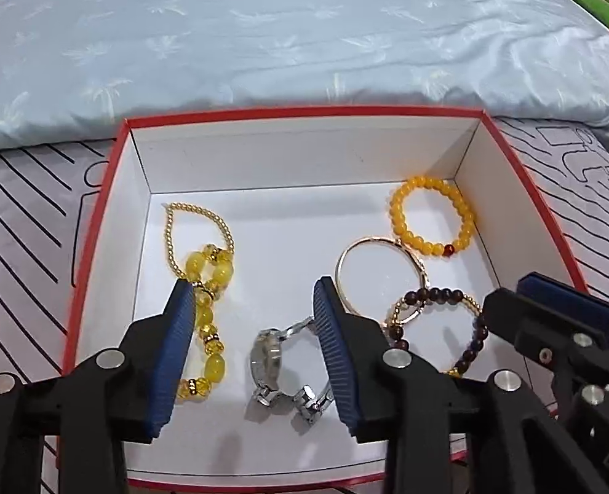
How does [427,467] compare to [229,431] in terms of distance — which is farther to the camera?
[229,431]

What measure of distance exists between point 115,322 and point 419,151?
0.689 ft

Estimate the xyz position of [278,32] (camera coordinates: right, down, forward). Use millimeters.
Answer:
(-20, -197, 308)

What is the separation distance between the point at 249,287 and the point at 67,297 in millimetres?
108

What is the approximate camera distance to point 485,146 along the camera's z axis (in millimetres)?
222

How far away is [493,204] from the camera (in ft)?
0.73

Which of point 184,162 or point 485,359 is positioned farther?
point 184,162

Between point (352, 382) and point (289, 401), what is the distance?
0.350ft

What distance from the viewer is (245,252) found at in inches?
8.70

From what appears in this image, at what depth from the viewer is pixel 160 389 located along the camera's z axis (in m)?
0.08

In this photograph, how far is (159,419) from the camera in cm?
7.0

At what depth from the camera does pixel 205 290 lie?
0.652ft

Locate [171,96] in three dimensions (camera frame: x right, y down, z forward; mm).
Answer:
(-94, -107, 242)

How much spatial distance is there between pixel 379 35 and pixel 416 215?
0.19 meters

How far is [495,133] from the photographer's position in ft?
0.69

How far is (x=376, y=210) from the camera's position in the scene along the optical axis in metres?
0.25

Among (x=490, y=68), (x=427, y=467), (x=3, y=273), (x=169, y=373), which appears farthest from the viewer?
(x=490, y=68)

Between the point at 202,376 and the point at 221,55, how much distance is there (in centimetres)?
24.5

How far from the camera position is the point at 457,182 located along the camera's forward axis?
26.4 cm

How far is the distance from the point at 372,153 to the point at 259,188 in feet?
0.25

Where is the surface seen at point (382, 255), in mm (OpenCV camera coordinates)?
(48, 6, 228)

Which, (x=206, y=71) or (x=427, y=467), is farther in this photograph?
(x=206, y=71)

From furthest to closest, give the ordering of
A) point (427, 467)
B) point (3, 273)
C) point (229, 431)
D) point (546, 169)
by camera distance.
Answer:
point (546, 169) > point (3, 273) > point (229, 431) > point (427, 467)
